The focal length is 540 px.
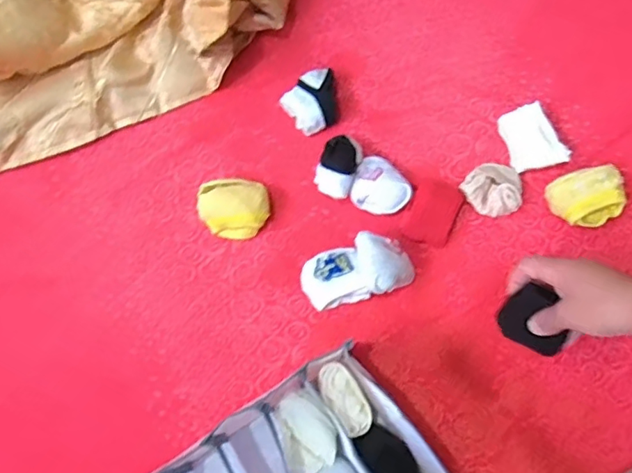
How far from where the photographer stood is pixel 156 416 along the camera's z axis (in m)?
0.58

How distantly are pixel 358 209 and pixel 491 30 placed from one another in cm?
30.7

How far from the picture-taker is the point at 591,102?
0.67 metres

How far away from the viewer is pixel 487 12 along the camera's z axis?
71.2cm

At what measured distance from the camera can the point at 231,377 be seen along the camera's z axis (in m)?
0.58

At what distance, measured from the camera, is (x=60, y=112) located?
2.169 ft

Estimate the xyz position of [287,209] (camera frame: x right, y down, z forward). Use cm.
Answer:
(-3.5, -3.3, 64.6)

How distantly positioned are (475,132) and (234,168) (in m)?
0.30

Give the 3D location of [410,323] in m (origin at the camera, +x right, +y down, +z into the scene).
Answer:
(0.103, 0.095, 0.588)

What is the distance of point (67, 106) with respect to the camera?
0.66 meters

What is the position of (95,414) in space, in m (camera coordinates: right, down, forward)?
(-0.240, 0.194, 0.585)

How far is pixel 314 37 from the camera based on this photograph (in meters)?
0.71

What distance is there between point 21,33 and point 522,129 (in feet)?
1.92

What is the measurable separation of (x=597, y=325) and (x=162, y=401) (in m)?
0.44

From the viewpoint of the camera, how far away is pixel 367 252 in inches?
22.27

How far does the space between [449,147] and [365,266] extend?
0.673ft

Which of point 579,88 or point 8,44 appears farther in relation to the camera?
point 579,88

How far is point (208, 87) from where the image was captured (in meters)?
0.68

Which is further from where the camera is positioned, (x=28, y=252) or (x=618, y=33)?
(x=618, y=33)

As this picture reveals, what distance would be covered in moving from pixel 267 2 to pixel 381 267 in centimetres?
35.4
